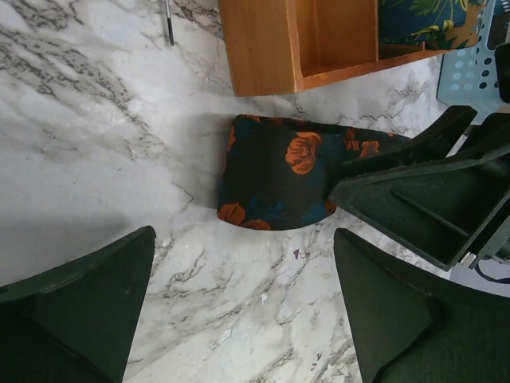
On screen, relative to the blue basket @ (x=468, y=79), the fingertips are lower.
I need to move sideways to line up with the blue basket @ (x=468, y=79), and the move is 28 centimetres to the right.
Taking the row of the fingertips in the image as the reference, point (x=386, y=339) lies below it.
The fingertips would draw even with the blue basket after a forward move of 29 centimetres.
